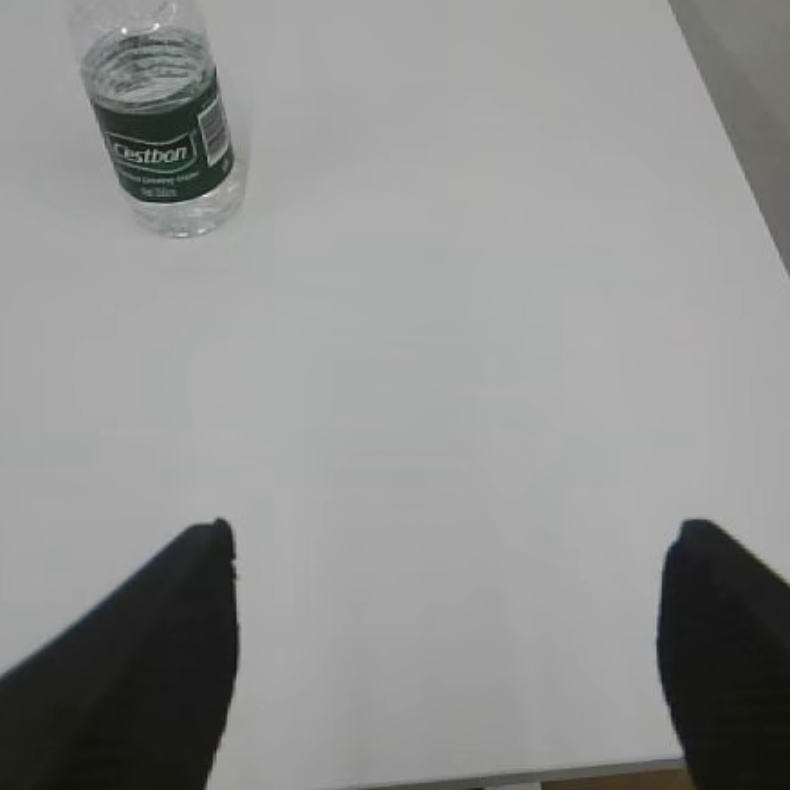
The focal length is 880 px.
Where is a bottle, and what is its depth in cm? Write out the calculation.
Location: (159, 119)
Edge pixels: (93, 111), (217, 79)
Size in the image = √((217 - 93)² + (111 - 79)²) = 128 px
Actual size ≈ 5.8 cm
Distance = focal length × actual size / size in the image = 880 × 5.8 / 128 = 39.9 cm
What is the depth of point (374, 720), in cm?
32.0
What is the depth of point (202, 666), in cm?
10.0
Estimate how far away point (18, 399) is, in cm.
40.1
